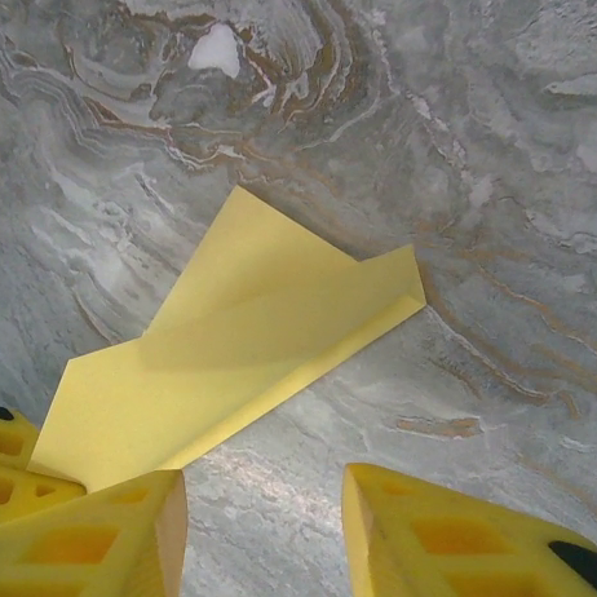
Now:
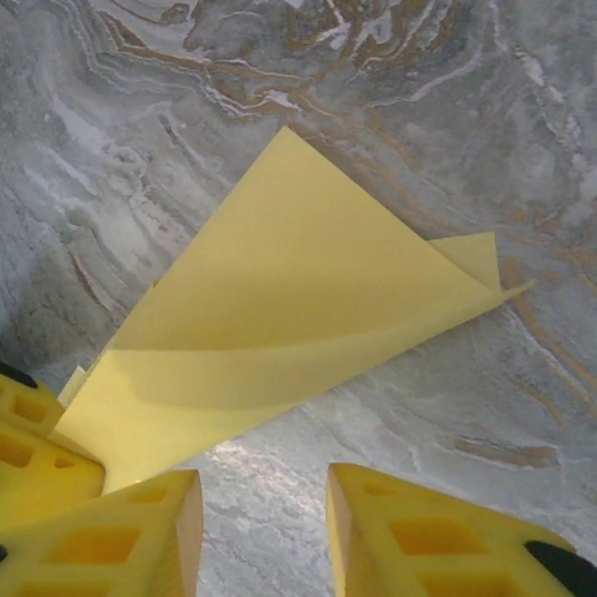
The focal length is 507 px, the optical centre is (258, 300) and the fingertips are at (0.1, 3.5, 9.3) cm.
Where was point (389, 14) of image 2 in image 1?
[306, 75]
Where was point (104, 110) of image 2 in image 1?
[91, 175]
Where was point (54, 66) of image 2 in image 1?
[50, 143]
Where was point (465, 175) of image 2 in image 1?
[379, 197]
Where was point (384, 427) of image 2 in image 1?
[337, 414]
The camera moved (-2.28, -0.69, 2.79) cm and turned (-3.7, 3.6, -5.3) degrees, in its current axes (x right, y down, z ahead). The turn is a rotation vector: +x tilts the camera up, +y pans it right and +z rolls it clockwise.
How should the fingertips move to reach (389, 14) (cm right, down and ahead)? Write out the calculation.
In image 1: (306, 75)
Lens distortion: small
Corrected for the turn = (306, 75) rotated by (3.7, -3.6, 5.3) degrees = (298, 40)
Parallax in x = 298 - 389 = -91 px
Pixels from centre = 298 - 258 = 40 px
Depth = (focal length · move right - pixels from centre · move ahead) / parallax = (507 · (-2.28) - 40 · 2.79) / (-91) = (-1155.96 - 111.6) / (-91) = -1267.56 / (-91) = 13.9 cm
Right of the camera = (x - centre x) · depth / focal length = (389 - 258) · 13.9 / 507 = 3.6 cm
Down from the camera = (y - centre y) · depth / focal length = (14 - 300) · 13.9 / 507 = -7.8 cm
From the fingertips = (right, down, depth) - fingertips = (3.6, -7.8, 13.9) - (0.1, 3.5, 9.3) = (3.5, -11.3, 4.6) cm
Would the fingertips close on that exact spot? no
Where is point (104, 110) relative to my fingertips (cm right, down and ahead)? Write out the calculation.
In image 1: (91, 175)
Lens distortion: small
Corrected for the turn = (91, 175) rotated by (3.7, -3.6, 5.3) degrees = (66, 119)
Parallax in x = 66 - 104 = -38 px
Pixels from centre = 66 - 258 = -192 px
Depth = (focal length · move right - pixels from centre · move ahead) / parallax = (507 · (-2.28) - (-192) · 2.79) / (-38) = (-1155.96 - (-535.68)) / (-38) = -620.28 / (-38) = 16.3 cm
Right of the camera = (x - centre x) · depth / focal length = (104 - 258) · 16.3 / 507 = -5.0 cm
Down from the camera = (y - centre y) · depth / focal length = (110 - 300) · 16.3 / 507 = -6.1 cm
From the fingertips = (right, down, depth) - fingertips = (-5.0, -6.1, 16.3) - (0.1, 3.5, 9.3) = (-5.1, -9.6, 7.0) cm
Would the fingertips close on that exact spot? no
